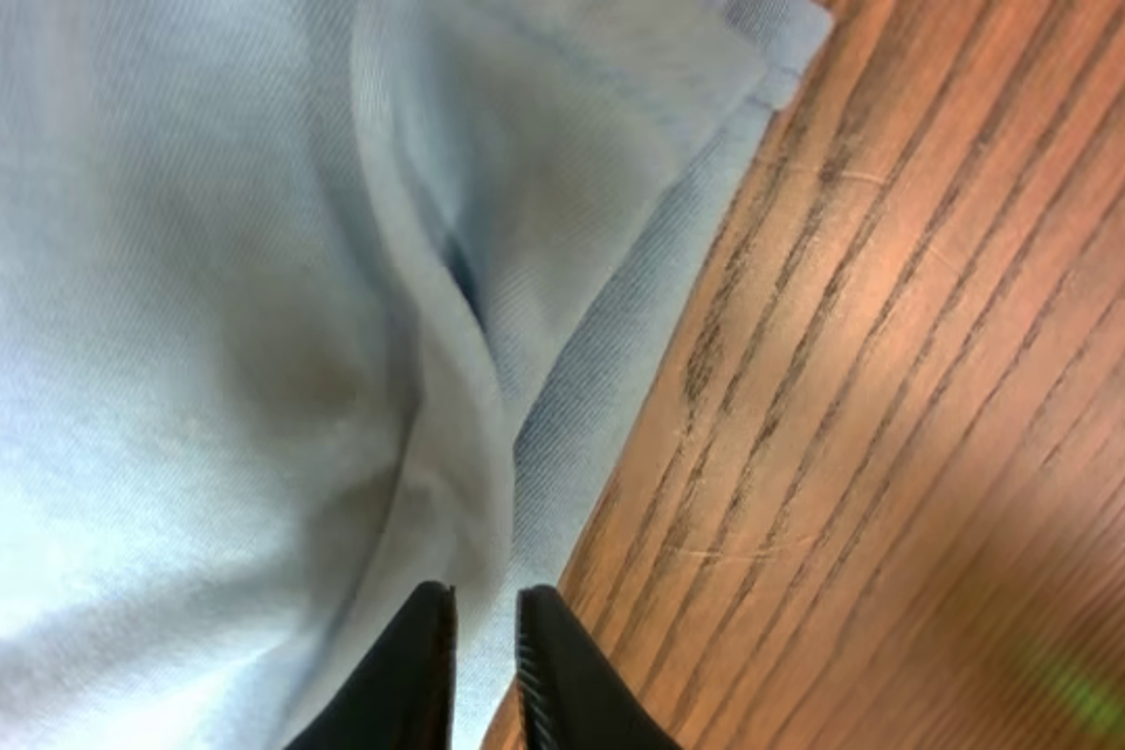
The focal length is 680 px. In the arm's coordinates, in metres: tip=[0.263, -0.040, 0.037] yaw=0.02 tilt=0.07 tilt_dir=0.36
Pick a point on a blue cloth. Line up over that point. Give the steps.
Blue cloth: pixel (265, 251)
Where the gripper would land: (471, 476)
Offset right in the image ≈ -0.036 m
Offset up in the image ≈ 0.042 m
Image right, in the arm's axes = (cos(yaw), sin(yaw)) = (cos(0.02), sin(0.02)) = (1.000, 0.020)
Image up, in the arm's axes = (-sin(yaw), cos(yaw)) = (-0.020, 1.000)
Move = offset right × image right + offset up × image up = -0.036 × (1.000, 0.020) + 0.042 × (-0.020, 1.000) = (-0.037, 0.041) m
Goal = tip + move = (0.263, -0.040) + (-0.037, 0.041) = (0.226, 0.001) m
Length of the move = √((-0.037)² + 0.041²) = 0.055 m
Lined up before moving (within 0.02 m)? 0.055 ≥ 0.02, so no
